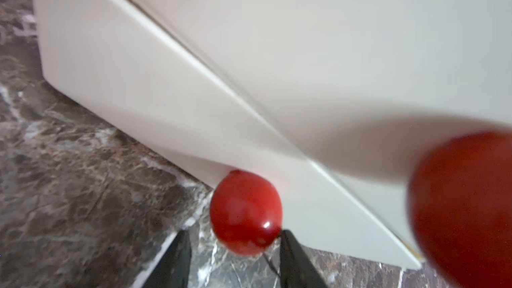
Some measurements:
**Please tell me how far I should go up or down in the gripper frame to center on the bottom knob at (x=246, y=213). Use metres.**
up by 0.017 m

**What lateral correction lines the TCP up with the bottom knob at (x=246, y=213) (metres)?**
right by 0.004 m

